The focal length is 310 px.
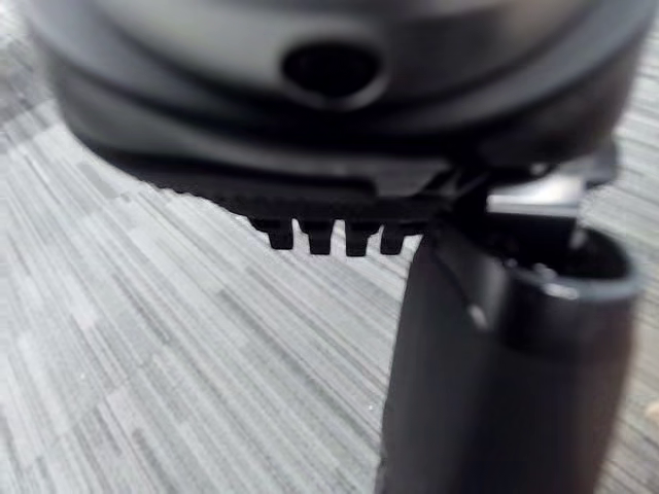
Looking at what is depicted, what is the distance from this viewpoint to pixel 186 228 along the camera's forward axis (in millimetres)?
742

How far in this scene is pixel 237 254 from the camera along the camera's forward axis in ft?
2.249

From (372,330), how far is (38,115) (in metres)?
1.486

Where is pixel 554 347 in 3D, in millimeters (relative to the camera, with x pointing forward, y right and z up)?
(41, 28, -11)

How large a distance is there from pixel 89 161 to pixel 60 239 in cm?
30.4

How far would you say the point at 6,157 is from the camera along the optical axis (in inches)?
38.97

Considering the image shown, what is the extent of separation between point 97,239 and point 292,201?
915 mm

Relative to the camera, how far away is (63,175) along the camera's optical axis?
0.903 metres

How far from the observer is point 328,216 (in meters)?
0.075

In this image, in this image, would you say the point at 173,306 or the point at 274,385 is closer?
the point at 274,385

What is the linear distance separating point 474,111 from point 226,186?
0.044 meters

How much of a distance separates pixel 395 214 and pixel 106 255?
871 millimetres

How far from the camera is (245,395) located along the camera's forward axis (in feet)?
1.728

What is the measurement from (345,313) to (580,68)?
1.833 ft

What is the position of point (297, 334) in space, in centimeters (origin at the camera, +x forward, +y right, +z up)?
(57.4, -8.8, -12.9)

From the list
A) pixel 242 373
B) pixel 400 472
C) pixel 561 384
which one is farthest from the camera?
pixel 242 373

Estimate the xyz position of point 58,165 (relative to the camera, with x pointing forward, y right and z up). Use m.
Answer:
(0.931, -0.881, 0.315)

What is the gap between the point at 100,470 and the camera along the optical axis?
19.18 inches

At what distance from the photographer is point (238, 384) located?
53.8cm

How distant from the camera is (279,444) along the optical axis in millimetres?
483

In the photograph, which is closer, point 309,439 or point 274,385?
point 309,439

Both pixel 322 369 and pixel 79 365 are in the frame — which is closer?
pixel 322 369

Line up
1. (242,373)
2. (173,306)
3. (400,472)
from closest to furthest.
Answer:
1. (400,472)
2. (242,373)
3. (173,306)
